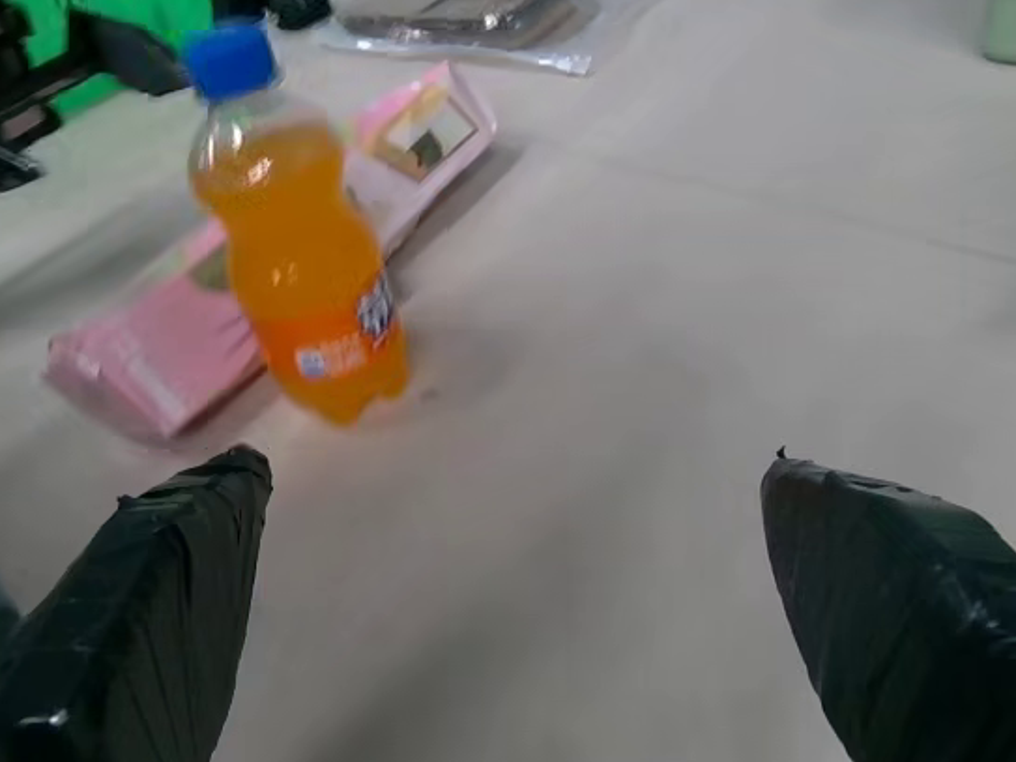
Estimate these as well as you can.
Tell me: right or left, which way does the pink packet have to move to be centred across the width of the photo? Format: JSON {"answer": "right"}
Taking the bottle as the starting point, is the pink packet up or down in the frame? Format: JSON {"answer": "down"}
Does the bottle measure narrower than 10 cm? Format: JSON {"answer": true}
